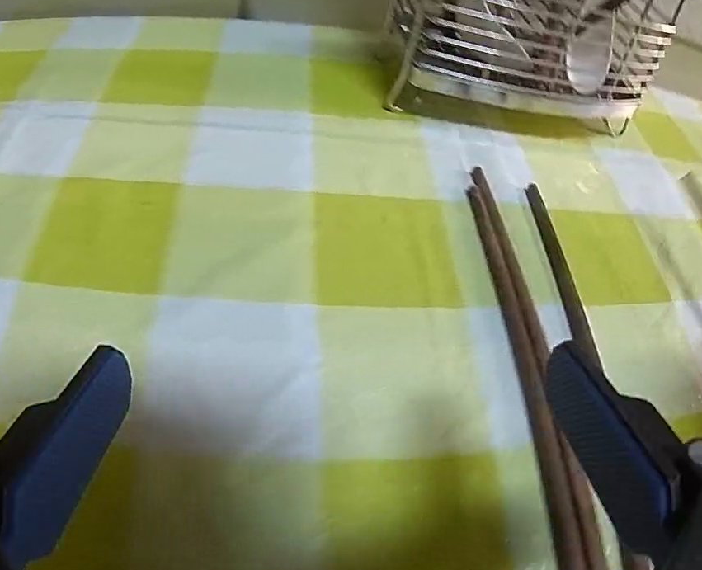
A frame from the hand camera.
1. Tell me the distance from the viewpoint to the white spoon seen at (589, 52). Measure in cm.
23.6
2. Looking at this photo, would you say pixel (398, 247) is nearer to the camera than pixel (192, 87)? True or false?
True
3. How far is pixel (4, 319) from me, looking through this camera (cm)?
15.4
